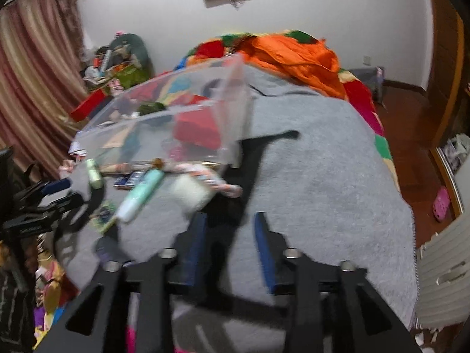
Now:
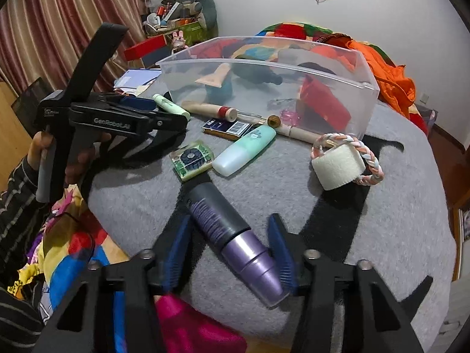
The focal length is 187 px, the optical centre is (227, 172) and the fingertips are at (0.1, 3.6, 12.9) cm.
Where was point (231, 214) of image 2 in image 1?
[116, 253]
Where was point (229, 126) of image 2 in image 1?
[128, 178]
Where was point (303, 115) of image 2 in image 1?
[186, 147]
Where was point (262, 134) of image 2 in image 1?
[149, 179]
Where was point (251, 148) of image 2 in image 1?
[139, 195]
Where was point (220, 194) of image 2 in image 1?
[116, 240]
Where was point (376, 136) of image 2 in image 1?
[264, 135]
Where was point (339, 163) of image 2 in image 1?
[182, 191]
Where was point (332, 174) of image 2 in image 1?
[181, 202]
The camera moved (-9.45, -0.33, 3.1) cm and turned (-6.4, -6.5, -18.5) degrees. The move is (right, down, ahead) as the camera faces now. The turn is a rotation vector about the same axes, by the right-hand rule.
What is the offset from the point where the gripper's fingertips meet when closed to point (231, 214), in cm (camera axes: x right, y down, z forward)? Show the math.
In image 1: (116, 253)
Lens distortion: too large to triangulate
Depth ≈ 11.0 cm
Right of the camera = (x − centre x) × depth / focal length = (231 − 227) × 11.0 / 187 = 0.2 cm
Down from the camera = (y − centre y) × depth / focal length = (214 − 172) × 11.0 / 187 = 2.5 cm
Offset = (right, down, depth) − fingertips = (0.2, 2.5, 11.0) − (0.1, 3.6, 12.9) = (0.1, -1.1, -1.9) cm
If I closed now, would that point be between the fingertips? maybe
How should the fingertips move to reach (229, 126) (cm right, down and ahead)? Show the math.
In image 1: (128, 178)
Lens distortion: too large to triangulate
Depth ≈ 19.5 cm
Right of the camera = (x − centre x) × depth / focal length = (229 − 227) × 19.5 / 187 = 0.2 cm
Down from the camera = (y − centre y) × depth / focal length = (126 − 172) × 19.5 / 187 = -4.8 cm
Offset = (right, down, depth) − fingertips = (0.2, -4.8, 19.5) − (0.1, 3.6, 12.9) = (0.1, -8.4, 6.6) cm
If I closed now, would that point be between the fingertips? no
